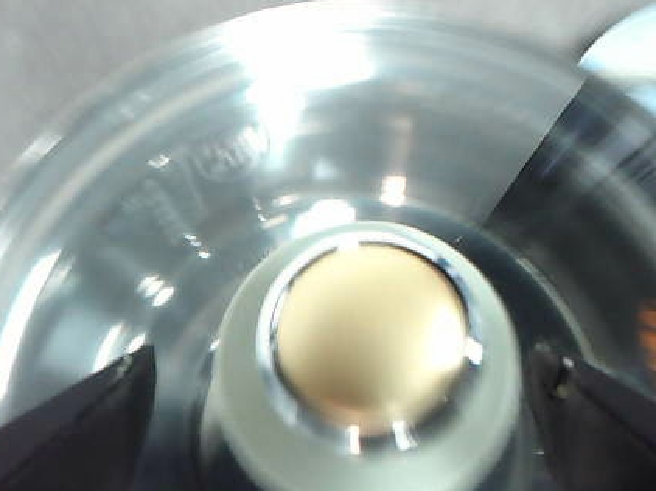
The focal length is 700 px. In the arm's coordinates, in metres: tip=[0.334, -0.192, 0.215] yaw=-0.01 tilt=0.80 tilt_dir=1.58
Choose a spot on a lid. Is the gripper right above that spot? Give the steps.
Lid: pixel (165, 233)
Where the gripper would land: (350, 401)
Offset right in the image ≈ -0.065 m
Offset up in the image ≈ 0.074 m
Image right, in the arm's axes = (cos(yaw), sin(yaw)) = (cos(-0.01), sin(-0.01)) = (1.000, -0.010)
Image up, in the arm's axes = (-sin(yaw), cos(yaw)) = (0.010, 1.000)
Move = offset right · image right + offset up · image up = -0.065 · (1.000, -0.010) + 0.074 · (0.010, 1.000) = (-0.064, 0.075) m
New position = tip + move = (0.334, -0.192) + (-0.064, 0.075) = (0.270, -0.117) m
Length of the move = √((-0.064)² + 0.075²) = 0.099 m
Lined up (within 0.02 m)? 0.099 ≥ 0.02, so no
